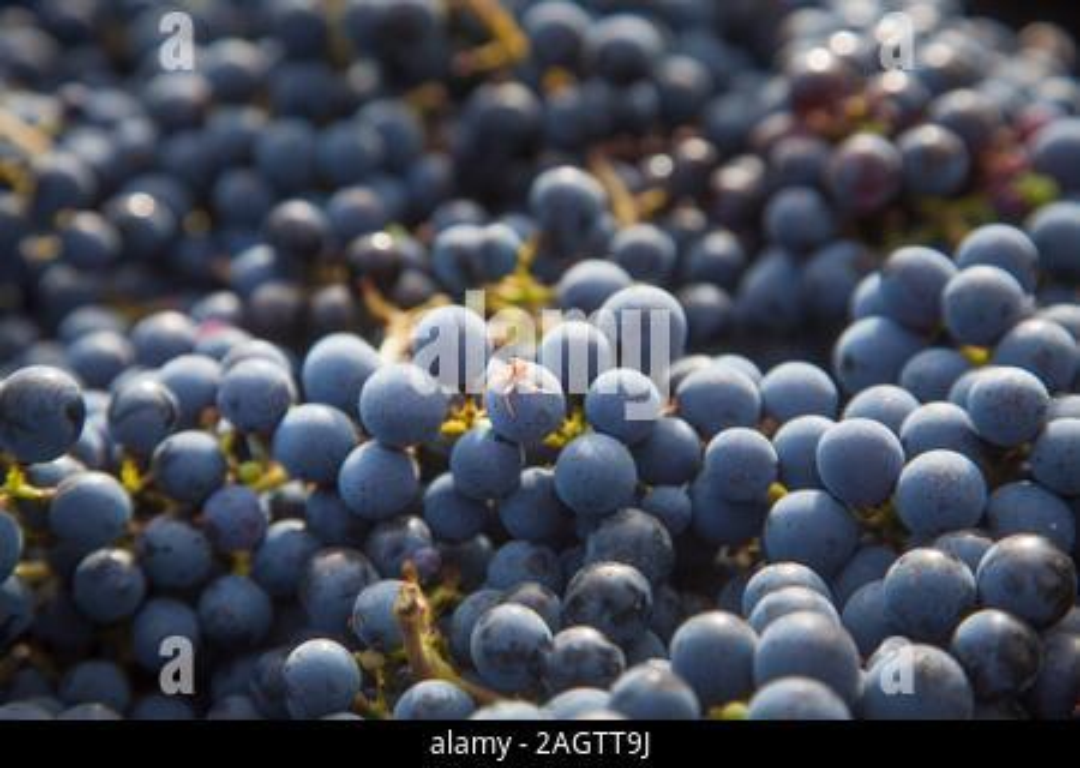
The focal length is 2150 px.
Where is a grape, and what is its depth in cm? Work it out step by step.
Location: (810, 654)
Edge pixels: (759, 642), (858, 666)
Size in the image = √((858 - 759)² + (666 - 642)²) = 102 px
Actual size ≈ 1.3 cm
Depth = focal length · actual size / size in the image = 2150 · 1.3 / 102 = 27.4 cm
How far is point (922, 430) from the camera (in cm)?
32.1
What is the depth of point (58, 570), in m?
0.332
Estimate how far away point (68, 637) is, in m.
0.332
